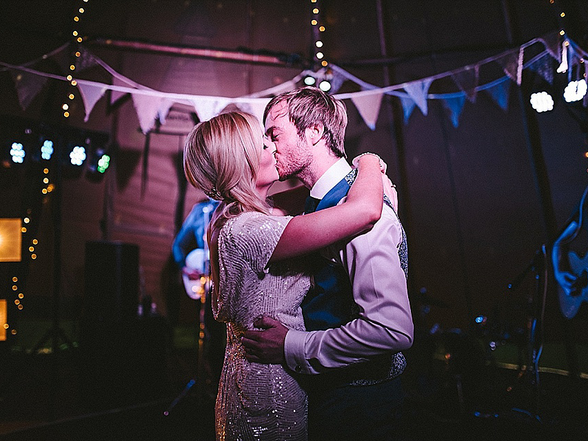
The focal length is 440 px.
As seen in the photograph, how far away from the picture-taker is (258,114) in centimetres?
471

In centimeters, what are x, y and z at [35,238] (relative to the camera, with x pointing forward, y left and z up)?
(516, 305, -21)

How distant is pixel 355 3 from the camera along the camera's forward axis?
6096 mm

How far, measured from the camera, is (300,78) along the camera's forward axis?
5411mm

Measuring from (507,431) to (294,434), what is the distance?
266 cm

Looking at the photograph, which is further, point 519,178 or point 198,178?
point 519,178

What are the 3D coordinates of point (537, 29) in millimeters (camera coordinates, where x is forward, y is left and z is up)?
(5142, -2839, 2231)

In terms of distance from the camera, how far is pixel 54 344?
11.5 feet

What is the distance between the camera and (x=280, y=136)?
142 cm

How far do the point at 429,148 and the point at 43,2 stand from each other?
5054 mm

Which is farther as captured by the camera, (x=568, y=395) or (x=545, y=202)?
(x=545, y=202)

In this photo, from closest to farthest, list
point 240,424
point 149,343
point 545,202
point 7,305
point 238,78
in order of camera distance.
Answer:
1. point 240,424
2. point 7,305
3. point 149,343
4. point 545,202
5. point 238,78

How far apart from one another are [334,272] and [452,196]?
4.59 m

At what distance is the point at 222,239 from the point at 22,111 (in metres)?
5.11

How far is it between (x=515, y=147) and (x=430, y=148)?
3.15 ft

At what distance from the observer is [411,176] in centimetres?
560

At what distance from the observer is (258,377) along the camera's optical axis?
1.26 metres

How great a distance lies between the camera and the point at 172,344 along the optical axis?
578cm

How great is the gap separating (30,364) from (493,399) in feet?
15.6

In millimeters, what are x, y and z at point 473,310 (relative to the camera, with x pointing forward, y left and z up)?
(5238, -2132, -1071)

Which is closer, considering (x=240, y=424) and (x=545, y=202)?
(x=240, y=424)

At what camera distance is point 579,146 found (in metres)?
4.56

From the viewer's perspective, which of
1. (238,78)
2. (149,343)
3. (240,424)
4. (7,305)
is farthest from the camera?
(238,78)
